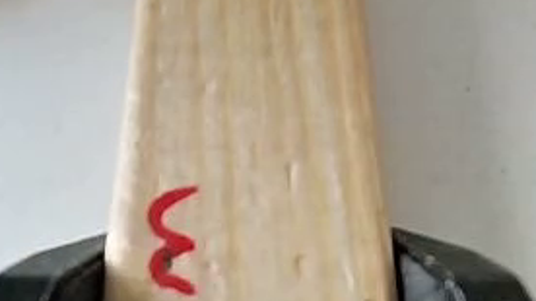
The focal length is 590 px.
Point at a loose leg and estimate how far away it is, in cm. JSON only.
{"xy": [255, 94], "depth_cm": 9.3}
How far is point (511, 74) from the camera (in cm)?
11.2
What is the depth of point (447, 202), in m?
0.101
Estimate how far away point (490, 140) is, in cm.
10.6
